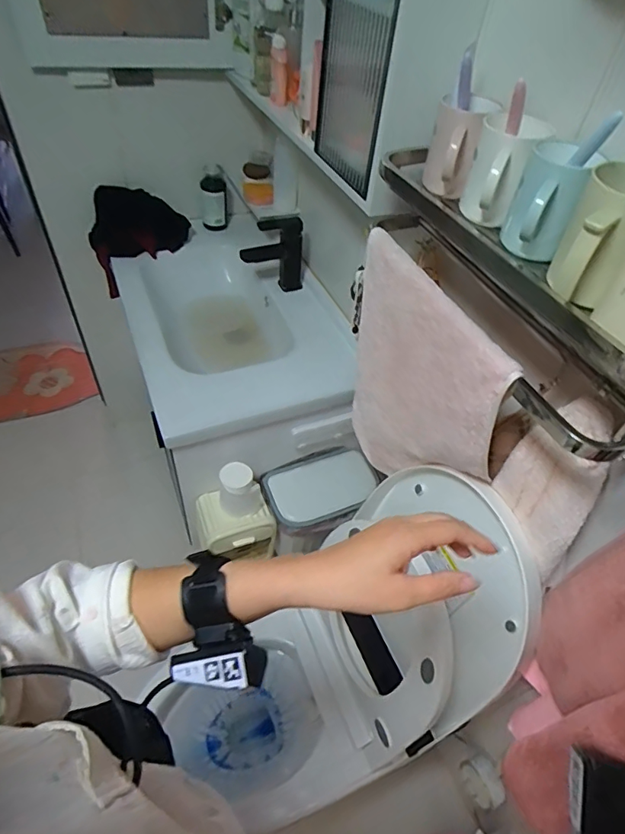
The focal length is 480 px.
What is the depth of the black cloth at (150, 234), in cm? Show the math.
Edge pixels: (118, 186), (118, 298)
True size: about 28.6 cm
Size in pixels = 298 - 186 = 112 px
Distance from the camera = focal length * true size / size in pixels = 480 * 28.6 / 112 = 122.6 cm
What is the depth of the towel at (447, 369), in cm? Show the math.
Edge pixels: (384, 230), (384, 474)
True size: about 36.7 cm
Size in pixels = 474 - 230 = 244 px
Distance from the camera = focal length * true size / size in pixels = 480 * 36.7 / 244 = 72.2 cm
